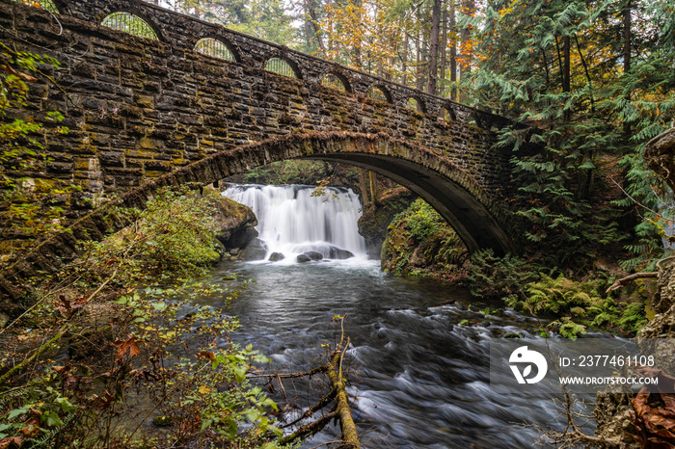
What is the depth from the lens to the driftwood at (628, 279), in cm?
217.1
